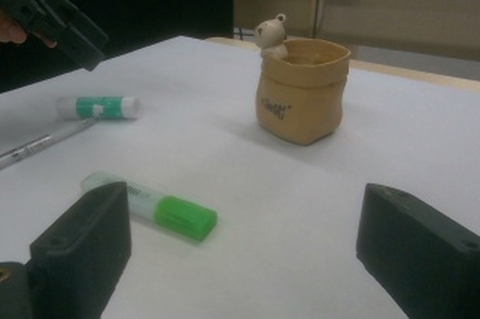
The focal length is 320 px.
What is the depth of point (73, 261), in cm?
6.6
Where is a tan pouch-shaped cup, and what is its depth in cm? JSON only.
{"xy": [303, 90], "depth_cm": 27.3}
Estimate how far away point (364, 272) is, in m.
0.196
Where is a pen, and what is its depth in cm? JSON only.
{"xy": [21, 152], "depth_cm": 32.4}
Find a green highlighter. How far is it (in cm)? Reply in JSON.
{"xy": [152, 206], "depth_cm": 23.5}
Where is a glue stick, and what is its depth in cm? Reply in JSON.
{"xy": [99, 108], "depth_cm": 36.9}
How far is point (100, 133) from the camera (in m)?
0.358
